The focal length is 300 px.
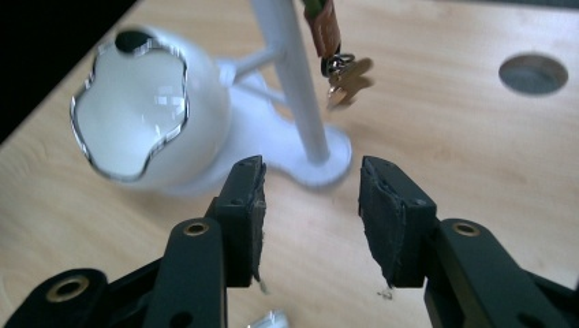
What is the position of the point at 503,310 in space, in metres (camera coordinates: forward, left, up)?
(0.048, -0.035, -0.024)

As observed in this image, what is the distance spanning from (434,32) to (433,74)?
58 millimetres

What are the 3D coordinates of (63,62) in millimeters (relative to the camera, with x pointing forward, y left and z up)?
(570, 436, 196)

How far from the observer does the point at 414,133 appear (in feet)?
0.854

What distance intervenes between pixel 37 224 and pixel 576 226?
48.4 cm

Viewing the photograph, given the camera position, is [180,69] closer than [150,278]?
No

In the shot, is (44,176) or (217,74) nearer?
(217,74)

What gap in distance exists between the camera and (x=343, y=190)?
0.826 feet

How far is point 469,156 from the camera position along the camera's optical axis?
23.9cm

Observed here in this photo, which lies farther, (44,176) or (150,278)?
(44,176)

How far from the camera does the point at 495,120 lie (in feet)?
0.813

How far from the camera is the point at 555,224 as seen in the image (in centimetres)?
20.3

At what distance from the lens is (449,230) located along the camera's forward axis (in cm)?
6.9

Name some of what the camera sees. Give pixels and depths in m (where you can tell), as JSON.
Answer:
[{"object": "glossy white bowl", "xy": [146, 116], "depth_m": 0.297}, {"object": "brown tag", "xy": [322, 25]}, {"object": "white stand", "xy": [294, 82], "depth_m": 0.172}]

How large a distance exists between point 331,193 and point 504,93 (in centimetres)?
17.5

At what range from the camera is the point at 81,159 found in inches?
13.80

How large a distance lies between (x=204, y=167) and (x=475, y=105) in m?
0.241

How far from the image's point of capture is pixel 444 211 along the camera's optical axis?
0.738 feet
